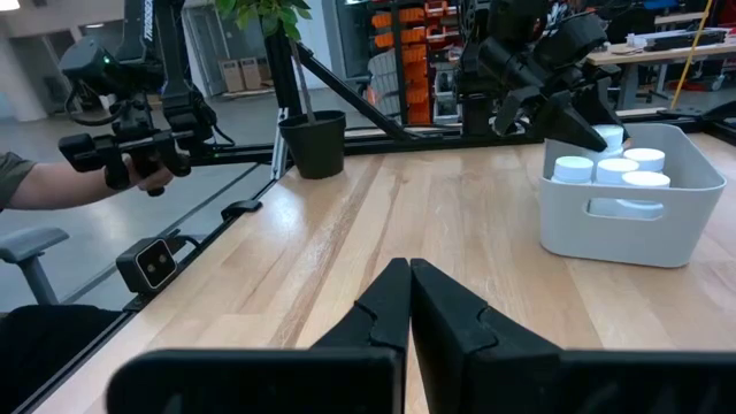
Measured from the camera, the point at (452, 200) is 0.51 m away.
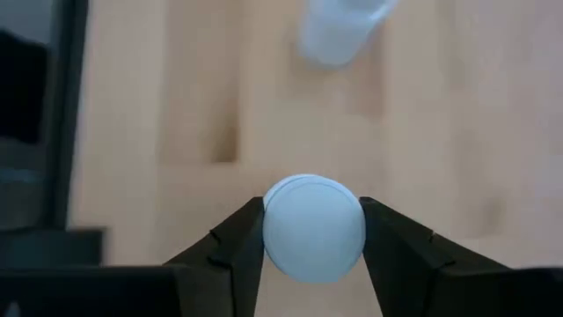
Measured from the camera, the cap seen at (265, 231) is 0.09 m away.
